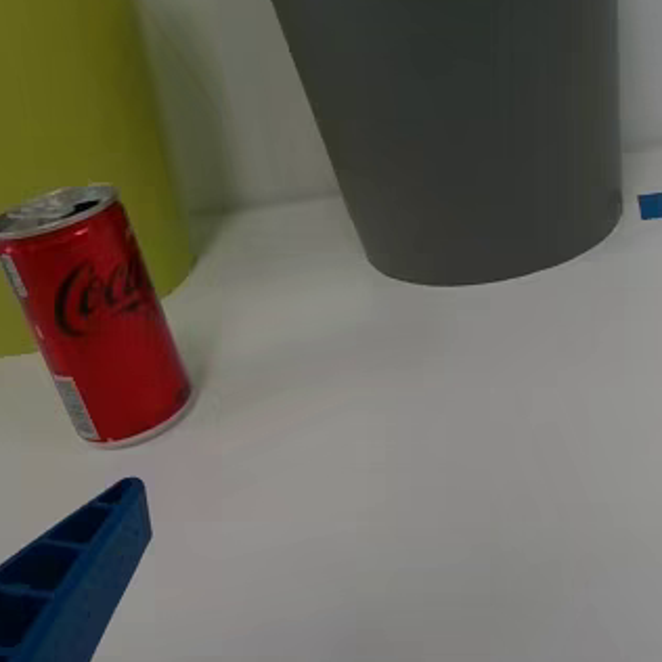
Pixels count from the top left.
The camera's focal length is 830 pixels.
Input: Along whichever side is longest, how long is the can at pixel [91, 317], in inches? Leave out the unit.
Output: 4.4
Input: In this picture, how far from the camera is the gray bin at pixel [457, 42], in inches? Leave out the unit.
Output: 14.7
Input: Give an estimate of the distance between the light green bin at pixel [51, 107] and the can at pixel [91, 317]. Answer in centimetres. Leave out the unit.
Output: 14.9
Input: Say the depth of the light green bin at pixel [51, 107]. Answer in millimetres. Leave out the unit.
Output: 419
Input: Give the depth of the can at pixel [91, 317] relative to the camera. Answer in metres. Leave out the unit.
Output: 0.328
